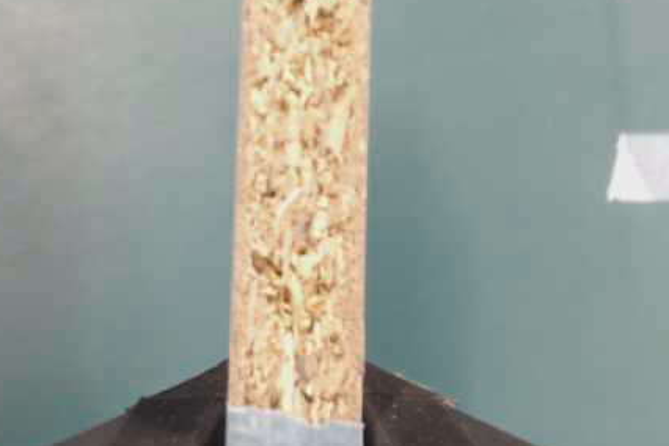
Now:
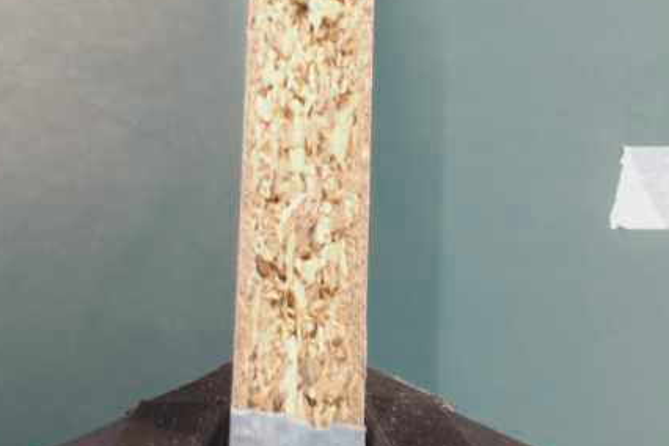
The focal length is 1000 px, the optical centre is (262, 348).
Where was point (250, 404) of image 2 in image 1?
moved
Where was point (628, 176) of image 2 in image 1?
[622, 157]
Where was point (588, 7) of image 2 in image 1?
[587, 19]
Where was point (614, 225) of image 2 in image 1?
[610, 198]
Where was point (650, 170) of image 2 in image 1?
[640, 153]
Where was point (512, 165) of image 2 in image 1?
[525, 149]
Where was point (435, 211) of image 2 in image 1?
[461, 187]
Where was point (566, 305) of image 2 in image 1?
[570, 263]
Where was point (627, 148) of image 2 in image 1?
[620, 135]
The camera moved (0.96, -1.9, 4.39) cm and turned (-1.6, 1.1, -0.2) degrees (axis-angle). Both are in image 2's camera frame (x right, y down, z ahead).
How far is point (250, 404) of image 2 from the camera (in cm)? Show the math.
Same point in image 1: it moved, so can't triangulate
Depth ~ 11.7 cm
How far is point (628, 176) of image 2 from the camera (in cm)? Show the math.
Same point in image 1: (622, 157)
Lens distortion: small
Corrected for the turn = (622, 157) rotated by (1.6, -1.1, 0.2) degrees = (603, 131)
Shift in y = 131 - 176 = -45 px
Pixels from centre = 131 - 348 = -217 px
Depth = (focal length * move down - pixels from centre * move ahead) / shift = (1000 * (-1.9) - (-217) * 4.39) / (-45) = (-1900 - (-952.63)) / (-45) = -947.37 / (-45) = 21.1 cm
